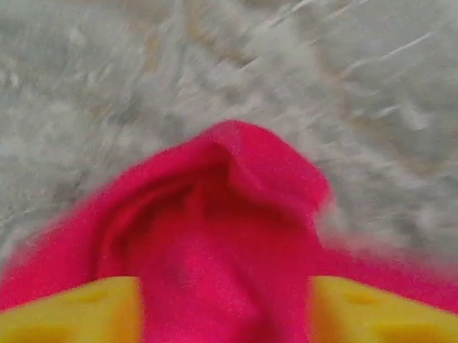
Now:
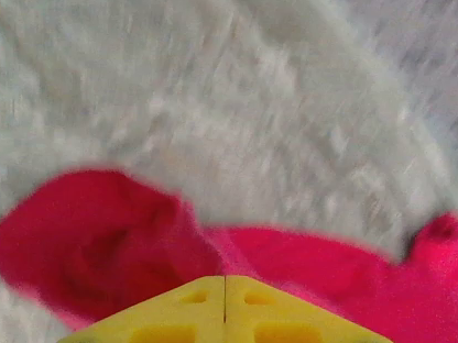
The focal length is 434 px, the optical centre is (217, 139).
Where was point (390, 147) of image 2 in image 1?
out of view
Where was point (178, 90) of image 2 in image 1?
[126, 146]
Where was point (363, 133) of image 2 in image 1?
[453, 82]
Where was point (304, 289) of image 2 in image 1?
out of view
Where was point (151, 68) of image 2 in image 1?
[70, 131]
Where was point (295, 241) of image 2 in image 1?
hidden
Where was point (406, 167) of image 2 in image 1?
out of view
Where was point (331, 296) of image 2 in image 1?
out of view
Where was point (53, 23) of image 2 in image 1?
out of view
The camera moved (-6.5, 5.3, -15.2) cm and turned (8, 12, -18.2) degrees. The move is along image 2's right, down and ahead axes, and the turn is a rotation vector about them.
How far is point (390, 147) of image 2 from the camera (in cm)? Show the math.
Match in image 1: out of view, so can't triangulate
Estimated depth ≈ 49.4 cm
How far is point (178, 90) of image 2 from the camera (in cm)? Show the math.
Match in image 1: (126, 146)
Lens distortion: small
Corrected for the turn = (126, 146) rotated by (-8, -12, 18.2) degrees = (18, 163)
Parallax in x = 18 − 178 = -160 px
Pixels from centre = 18 − 217 = -199 px
Depth = (focal length × move right − pixels from centre × move ahead) / parallax = (434 × (-6.5) − (-199) × (-15.2)) / (-160) = (-2821 − 3024.8) / (-160) = -5845.8 / (-160) = 36.5 cm
